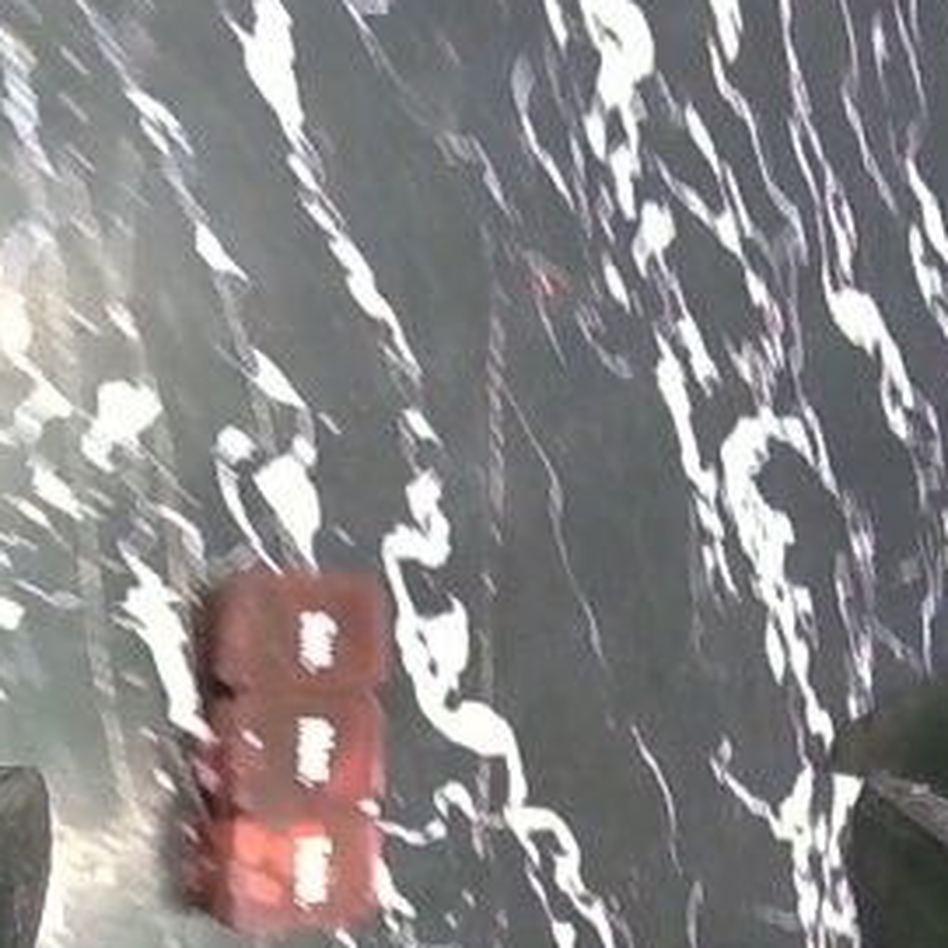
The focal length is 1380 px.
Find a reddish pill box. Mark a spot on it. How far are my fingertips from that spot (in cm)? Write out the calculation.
Where the fingertips would meet: pixel (446, 808), depth ≈ 14.9 cm
Reddish pill box: pixel (285, 627), depth ≈ 32.5 cm
Forward = object depth - fingertip depth = 32.5 - 14.9 = 17.6 cm
Right of the fingertips ≈ -4.0 cm
Down from the fingertips ≈ -2.1 cm
Total distance = √(forward² + right² + down²) = √(17.6² + (-4.0)² + (-2.1)²) = 18.2 cm
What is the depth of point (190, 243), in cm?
33.3
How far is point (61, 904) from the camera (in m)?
0.315
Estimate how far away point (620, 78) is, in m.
0.421
